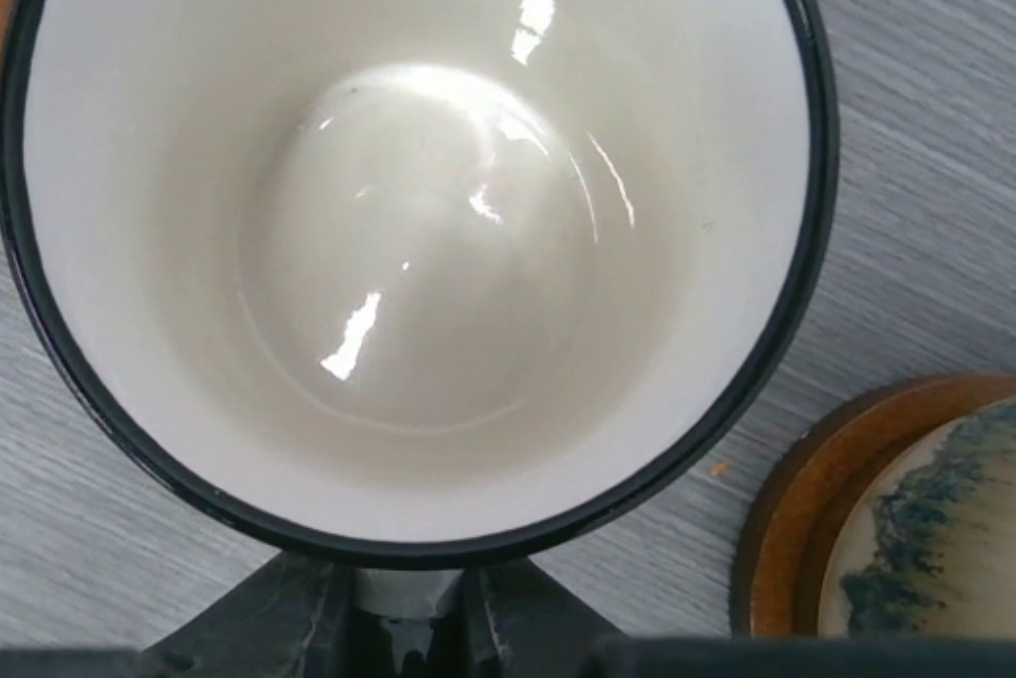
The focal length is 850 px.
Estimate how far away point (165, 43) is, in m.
0.09
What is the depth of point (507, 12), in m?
0.10
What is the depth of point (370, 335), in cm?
11.2
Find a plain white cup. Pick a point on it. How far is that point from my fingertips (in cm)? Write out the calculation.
Where the fingertips would meet: pixel (408, 511), depth ≈ 14.9 cm
Plain white cup: pixel (415, 172), depth ≈ 11.3 cm
Forward = object depth - fingertip depth = 11.3 - 14.9 = -3.6 cm
Right of the fingertips ≈ 0.2 cm
Down from the fingertips ≈ -5.0 cm
Straight-line distance = √(forward² + right² + down²) = √((-3.6)² + 0.2² + (-5.0)²) = 6.2 cm
